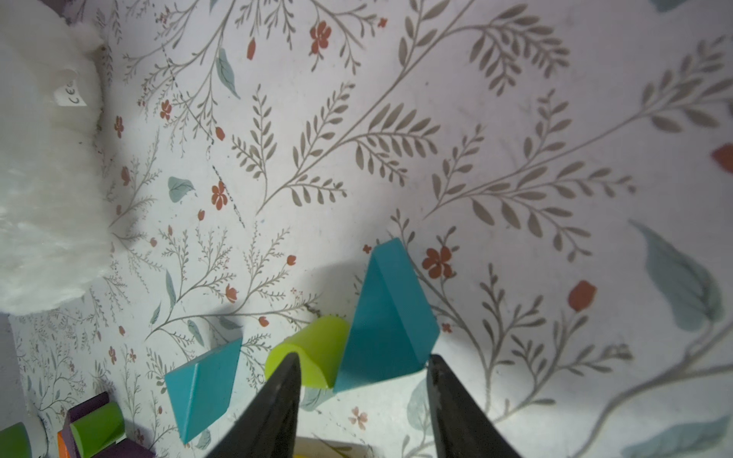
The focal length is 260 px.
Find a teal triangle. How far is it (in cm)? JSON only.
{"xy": [393, 334], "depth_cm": 8.7}
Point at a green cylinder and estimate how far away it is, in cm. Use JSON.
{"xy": [97, 430], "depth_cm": 24.8}
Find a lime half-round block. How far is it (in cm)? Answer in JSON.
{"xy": [317, 342], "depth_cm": 11.0}
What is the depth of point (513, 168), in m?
0.093
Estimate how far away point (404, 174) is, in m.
0.111
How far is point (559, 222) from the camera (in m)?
0.088
